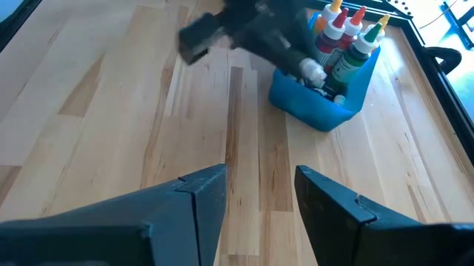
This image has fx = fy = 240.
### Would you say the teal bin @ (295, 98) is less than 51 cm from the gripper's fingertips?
yes

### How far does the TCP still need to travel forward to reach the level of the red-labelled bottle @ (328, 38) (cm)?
28.4 cm

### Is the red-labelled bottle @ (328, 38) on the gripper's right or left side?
right

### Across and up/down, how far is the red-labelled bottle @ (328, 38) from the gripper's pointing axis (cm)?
11.7 cm to the right, 6.5 cm up

